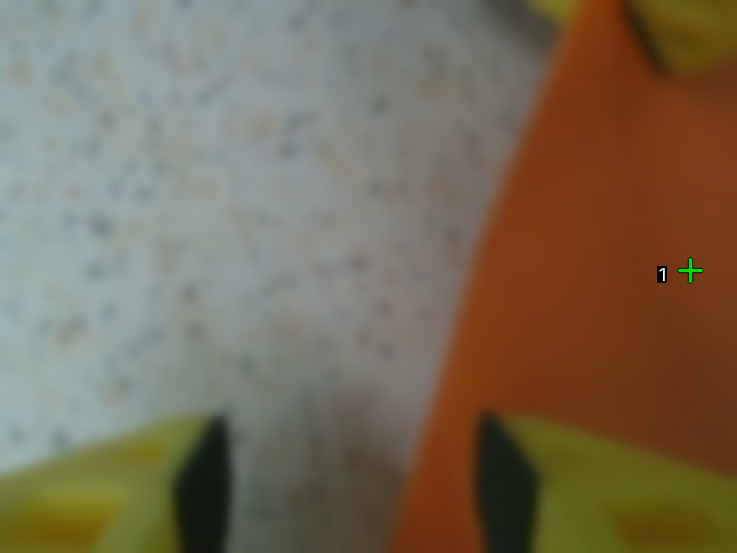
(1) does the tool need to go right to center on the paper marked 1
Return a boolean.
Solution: true
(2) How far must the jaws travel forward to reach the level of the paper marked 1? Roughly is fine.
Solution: 0.05 m
